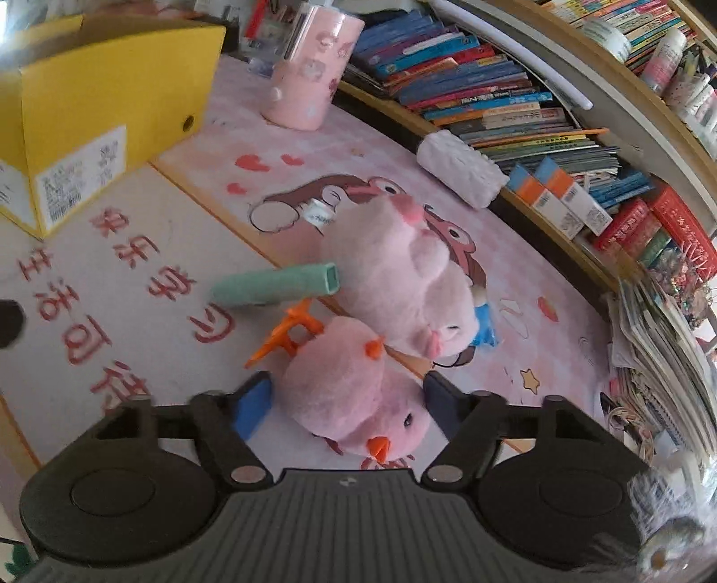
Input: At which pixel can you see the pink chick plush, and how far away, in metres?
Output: (353, 399), 0.130 m
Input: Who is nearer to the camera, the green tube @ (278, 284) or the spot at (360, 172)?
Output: green tube @ (278, 284)
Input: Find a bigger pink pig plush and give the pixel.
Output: (403, 273)
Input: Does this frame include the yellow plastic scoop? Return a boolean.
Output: False
